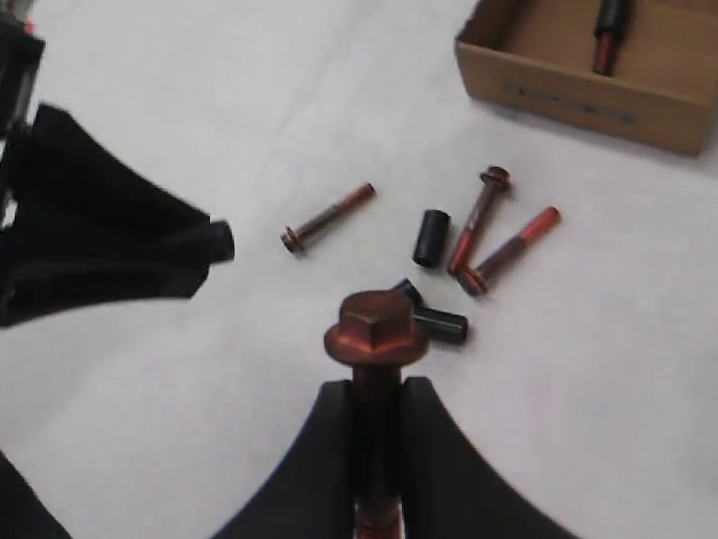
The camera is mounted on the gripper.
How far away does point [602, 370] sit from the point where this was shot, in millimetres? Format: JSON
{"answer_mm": 305}
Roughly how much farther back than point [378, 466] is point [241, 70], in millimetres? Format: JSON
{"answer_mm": 367}
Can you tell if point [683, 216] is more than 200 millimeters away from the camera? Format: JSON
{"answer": true}
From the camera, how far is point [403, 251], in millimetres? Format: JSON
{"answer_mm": 369}
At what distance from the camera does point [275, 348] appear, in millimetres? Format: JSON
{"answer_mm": 379}
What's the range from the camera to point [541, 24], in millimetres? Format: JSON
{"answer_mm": 387}
